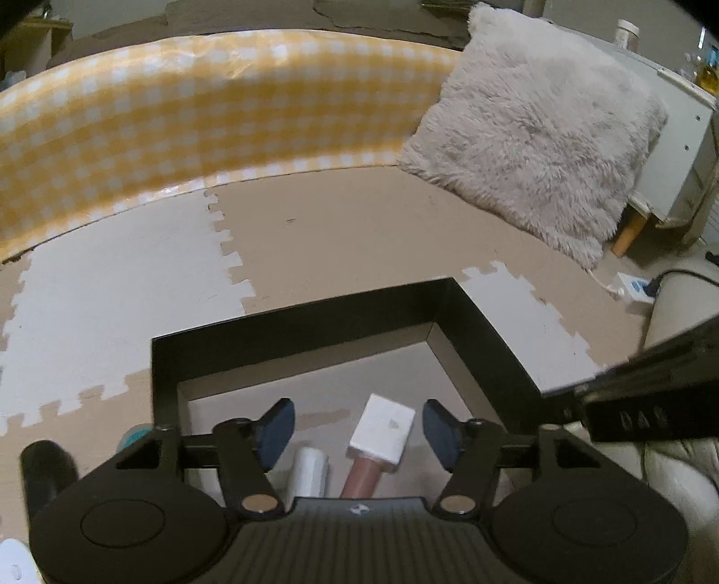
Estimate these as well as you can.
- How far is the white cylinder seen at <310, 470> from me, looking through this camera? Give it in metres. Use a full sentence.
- The z-distance from the camera to the white cylinder seen at <310, 470> is 0.166 metres.
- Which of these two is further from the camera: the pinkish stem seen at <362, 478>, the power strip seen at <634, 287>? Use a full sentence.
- Of the pinkish stem seen at <362, 478> and the power strip seen at <634, 287>, the more remote from the camera is the power strip.
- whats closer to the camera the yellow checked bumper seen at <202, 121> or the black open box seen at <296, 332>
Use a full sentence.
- Between the yellow checked bumper seen at <202, 121> and the black open box seen at <296, 332>, the one more in the foreground is the black open box.
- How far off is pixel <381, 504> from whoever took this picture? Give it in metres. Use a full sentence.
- Relative to the camera, pixel <381, 504> sits at a depth of 0.061 metres.
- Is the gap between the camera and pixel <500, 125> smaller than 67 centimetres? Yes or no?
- Yes.
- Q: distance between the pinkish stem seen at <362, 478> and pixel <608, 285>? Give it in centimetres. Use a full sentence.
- The vector from the pinkish stem seen at <362, 478> to pixel <608, 285> has a length of 46.0 centimetres.
